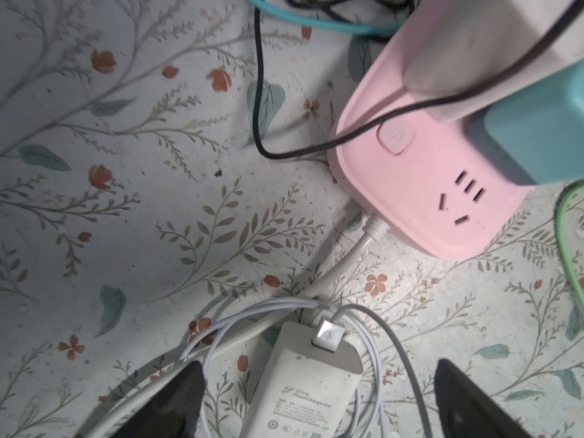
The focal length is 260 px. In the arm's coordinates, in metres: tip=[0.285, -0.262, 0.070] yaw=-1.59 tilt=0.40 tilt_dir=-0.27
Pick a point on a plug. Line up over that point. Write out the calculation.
Plug: at (299, 387)
Where the gripper would land: (304, 311)
Gap right in the picture ≈ -0.005 m
Gap up in the picture ≈ -0.025 m
Picture right, in the arm's axes = (cos(yaw), sin(yaw)) = (cos(-1.59), sin(-1.59)) = (-0.019, -1.000)
Picture up, in the arm's axes = (-sin(yaw), cos(yaw)) = (1.000, -0.019)
Move = gap right × picture right + gap up × picture up = -0.005 × (-0.019, -1.000) + (-0.025) × (1.000, -0.019) = (-0.025, 0.005) m
New position = tip + move = (0.285, -0.262) + (-0.025, 0.005) = (0.260, -0.257) m
Distance to move = √((-0.025)² + 0.005²) = 0.025 m
Lined up already (within 0.02 m)? 0.025 ≥ 0.02, so no
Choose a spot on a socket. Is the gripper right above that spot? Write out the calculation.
Socket: at (419, 178)
Where the gripper would land: (304, 311)
Gap right in the picture ≈ 0.053 m
Gap up in the picture ≈ 0.070 m
Picture right, in the arm's axes = (cos(yaw), sin(yaw)) = (cos(-1.59), sin(-1.59)) = (-0.019, -1.000)
Picture up, in the arm's axes = (-sin(yaw), cos(yaw)) = (1.000, -0.019)
Move = gap right × picture right + gap up × picture up = 0.053 × (-0.019, -1.000) + 0.070 × (1.000, -0.019) = (0.069, -0.054) m
New position = tip + move = (0.285, -0.262) + (0.069, -0.054) = (0.354, -0.316) m
Distance to move = √(0.069² + (-0.054)²) = 0.088 m
Lined up (within 0.02 m)? 0.088 ≥ 0.02, so no
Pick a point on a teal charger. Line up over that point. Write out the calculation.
Teal charger: at (559, 119)
Where the gripper would land: (304, 311)
Gap right in the picture ≈ 0.079 m
Gap up in the picture ≈ 0.085 m
Picture right, in the arm's axes = (cos(yaw), sin(yaw)) = (cos(-1.59), sin(-1.59)) = (-0.019, -1.000)
Picture up, in the arm's axes = (-sin(yaw), cos(yaw)) = (1.000, -0.019)
Move = gap right × picture right + gap up × picture up = 0.079 × (-0.019, -1.000) + 0.085 × (1.000, -0.019) = (0.083, -0.081) m
New position = tip + move = (0.285, -0.262) + (0.083, -0.081) = (0.368, -0.343) m
Distance to move = √(0.083² + (-0.081)²) = 0.116 m
Lined up already (within 0.02 m)? 0.116 ≥ 0.02, so no
